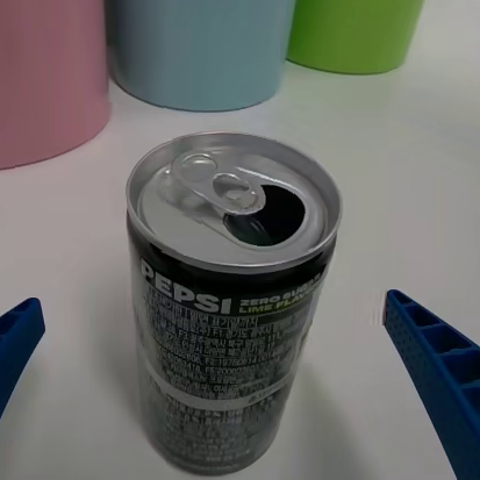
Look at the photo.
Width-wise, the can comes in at 1.9 inches.
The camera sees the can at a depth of 4.0 inches.
